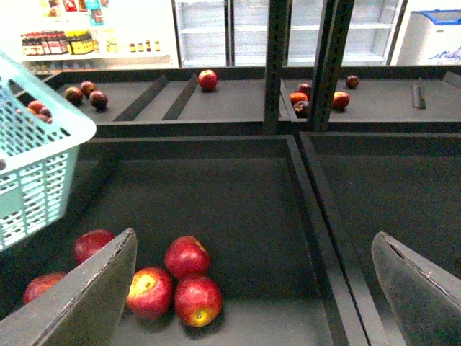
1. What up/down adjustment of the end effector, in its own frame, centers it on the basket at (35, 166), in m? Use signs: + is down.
0.114
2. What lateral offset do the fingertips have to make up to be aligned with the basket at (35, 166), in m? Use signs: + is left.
0.276
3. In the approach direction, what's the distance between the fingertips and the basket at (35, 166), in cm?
26.7
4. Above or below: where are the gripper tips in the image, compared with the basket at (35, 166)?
below
